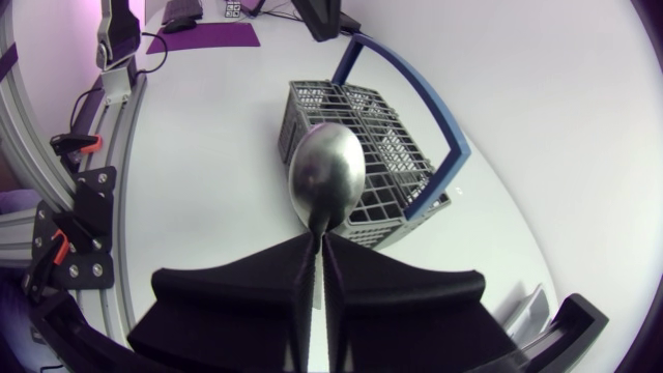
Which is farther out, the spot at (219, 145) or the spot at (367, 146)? Farther: the spot at (219, 145)
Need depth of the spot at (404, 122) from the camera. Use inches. Looks like 22.3 inches.
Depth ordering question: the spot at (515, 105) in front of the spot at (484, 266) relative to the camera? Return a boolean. false
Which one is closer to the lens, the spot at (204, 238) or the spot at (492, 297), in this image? The spot at (204, 238), I think.
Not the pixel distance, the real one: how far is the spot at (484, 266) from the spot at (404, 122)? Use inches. My estimate is 15.5 inches.
